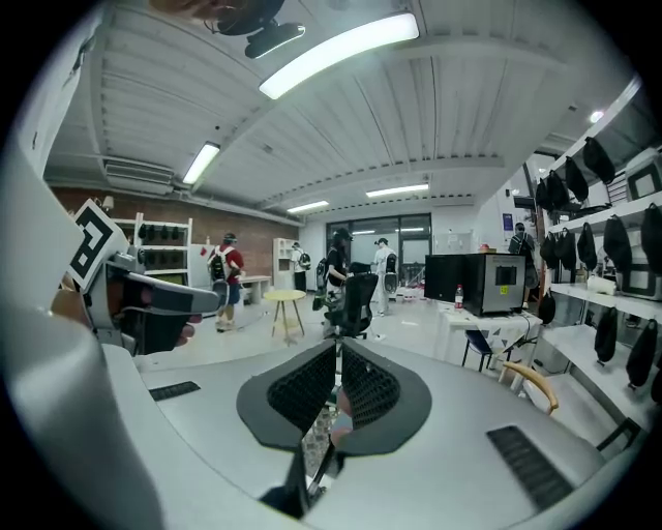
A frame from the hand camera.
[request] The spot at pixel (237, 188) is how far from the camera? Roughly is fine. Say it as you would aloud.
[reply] two hundred ninety-nine centimetres
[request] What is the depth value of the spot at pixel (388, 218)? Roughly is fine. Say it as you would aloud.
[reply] four hundred forty-two centimetres
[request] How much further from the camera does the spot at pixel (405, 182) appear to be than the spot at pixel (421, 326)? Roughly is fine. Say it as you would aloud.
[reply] sixty-five centimetres
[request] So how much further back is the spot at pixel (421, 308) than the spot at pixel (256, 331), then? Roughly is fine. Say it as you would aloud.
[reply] ninety-three centimetres
